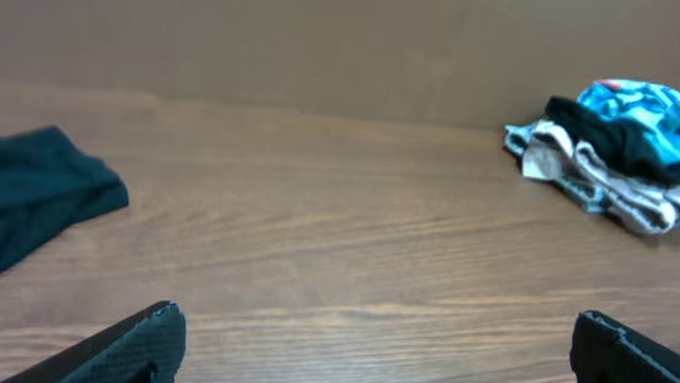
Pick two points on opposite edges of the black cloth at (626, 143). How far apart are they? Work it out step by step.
Actual size: about 7.3 cm
Edge pixels: (613, 170), (636, 123)
Size in pixels = sqrt((636 - 613)^2 + (170 - 123)^2) = 52 px
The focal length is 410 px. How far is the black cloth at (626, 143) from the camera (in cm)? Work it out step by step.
Depth = focal length * actual size / size in pixels = 410 * 7.3 / 52 = 57.6 cm
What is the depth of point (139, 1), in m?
0.484
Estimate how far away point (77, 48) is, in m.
0.497
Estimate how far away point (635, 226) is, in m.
0.572
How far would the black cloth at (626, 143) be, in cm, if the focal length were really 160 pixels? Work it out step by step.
Depth = focal length * actual size / size in pixels = 160 * 7.3 / 52 = 22.5 cm
